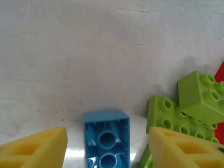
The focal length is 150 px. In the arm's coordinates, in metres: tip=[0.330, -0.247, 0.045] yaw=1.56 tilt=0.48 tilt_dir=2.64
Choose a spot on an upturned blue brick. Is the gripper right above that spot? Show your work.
Upturned blue brick: pixel (106, 123)
Where the gripper would land: (105, 131)
Offset right in the picture ≈ 0.001 m
Offset up in the picture ≈ 0.004 m
Picture right, in the arm's axes = (cos(yaw), sin(yaw)) = (cos(1.56), sin(1.56)) = (0.011, 1.000)
Picture up, in the arm's axes = (-sin(yaw), cos(yaw)) = (-1.000, 0.011)
Move = offset right * picture right + offset up * picture up = 0.001 * (0.011, 1.000) + 0.004 * (-1.000, 0.011) = (-0.004, 0.001) m
Goal = tip + move = (0.330, -0.247) + (-0.004, 0.001) = (0.326, -0.246) m
Length of the move = sqrt((-0.004)^2 + 0.001^2) = 0.004 m
Lined up (within 0.02 m)? 0.004 < 0.02, so yes
